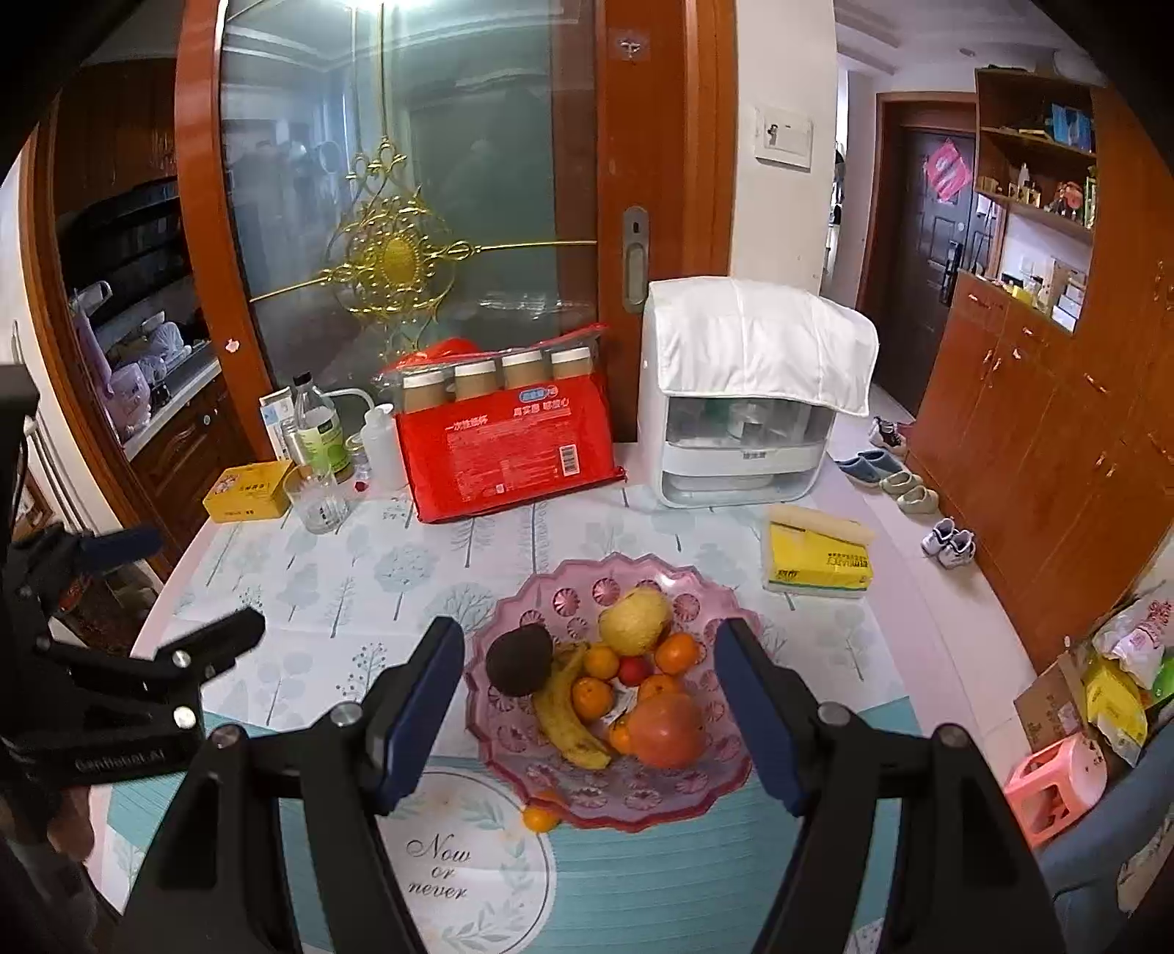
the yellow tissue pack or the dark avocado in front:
dark avocado
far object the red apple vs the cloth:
cloth
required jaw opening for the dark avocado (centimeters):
5.7
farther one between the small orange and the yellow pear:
yellow pear
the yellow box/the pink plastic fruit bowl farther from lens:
yellow box
